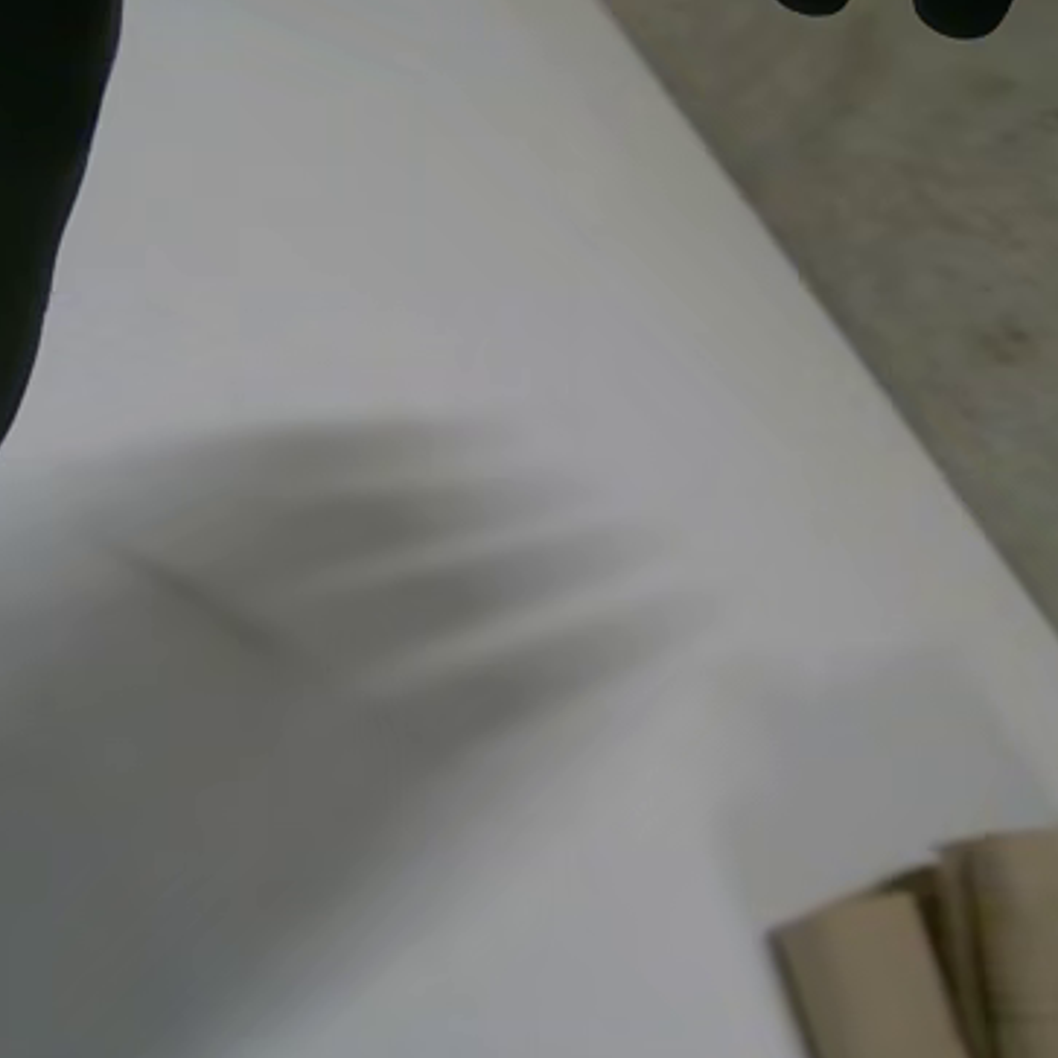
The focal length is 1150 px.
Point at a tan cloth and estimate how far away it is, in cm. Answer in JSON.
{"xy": [861, 963], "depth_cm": 25.1}
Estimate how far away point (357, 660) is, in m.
0.23
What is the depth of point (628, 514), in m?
0.34
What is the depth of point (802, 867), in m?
0.30
